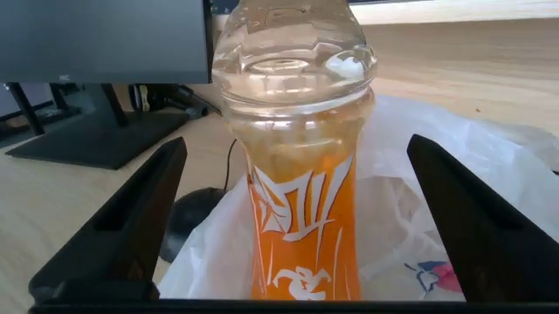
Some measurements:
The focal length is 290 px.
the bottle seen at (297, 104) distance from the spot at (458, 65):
34 cm
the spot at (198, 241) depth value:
16 cm
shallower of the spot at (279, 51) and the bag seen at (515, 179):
the spot at (279, 51)
